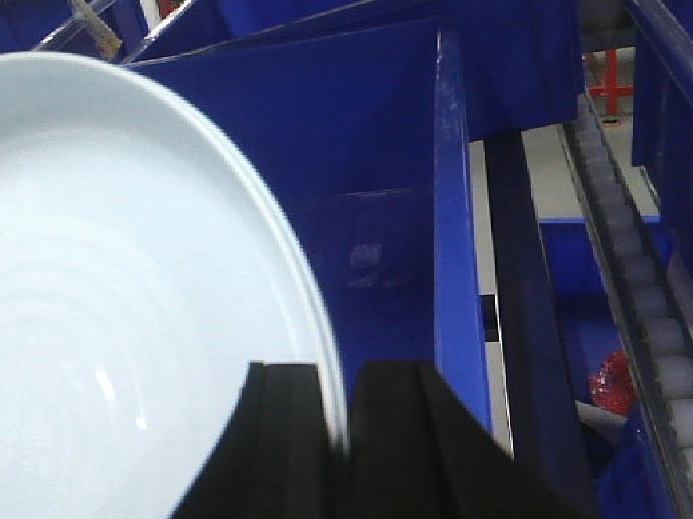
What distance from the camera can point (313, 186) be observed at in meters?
0.687

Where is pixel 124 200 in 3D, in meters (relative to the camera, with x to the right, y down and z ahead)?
(-0.055, -0.015, 0.162)

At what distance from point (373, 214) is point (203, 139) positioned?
514mm

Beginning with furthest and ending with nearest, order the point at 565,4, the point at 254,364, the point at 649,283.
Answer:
the point at 565,4, the point at 649,283, the point at 254,364

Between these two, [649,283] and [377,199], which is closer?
[649,283]

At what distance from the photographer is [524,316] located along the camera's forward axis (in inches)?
19.37

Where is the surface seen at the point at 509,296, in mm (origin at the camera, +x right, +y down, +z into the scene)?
(126, 29, 513)

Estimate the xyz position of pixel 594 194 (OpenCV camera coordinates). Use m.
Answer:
(0.235, -0.062, 0.627)

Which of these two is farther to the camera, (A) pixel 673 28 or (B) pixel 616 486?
(B) pixel 616 486

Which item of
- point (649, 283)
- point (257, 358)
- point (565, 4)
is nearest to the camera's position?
point (257, 358)

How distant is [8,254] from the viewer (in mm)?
173

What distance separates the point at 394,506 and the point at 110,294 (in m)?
0.108

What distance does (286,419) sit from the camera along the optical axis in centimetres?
9.7

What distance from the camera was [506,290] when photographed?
0.519m

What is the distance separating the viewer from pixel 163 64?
2.069 feet

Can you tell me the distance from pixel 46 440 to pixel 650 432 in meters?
0.394

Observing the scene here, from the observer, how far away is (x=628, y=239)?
1.871 ft

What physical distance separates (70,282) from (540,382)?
1.129 ft

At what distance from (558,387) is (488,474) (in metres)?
0.376

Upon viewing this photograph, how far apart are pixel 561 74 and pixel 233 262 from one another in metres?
0.580

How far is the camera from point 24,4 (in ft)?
3.427

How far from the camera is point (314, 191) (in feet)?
2.267

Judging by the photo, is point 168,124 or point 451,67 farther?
point 451,67
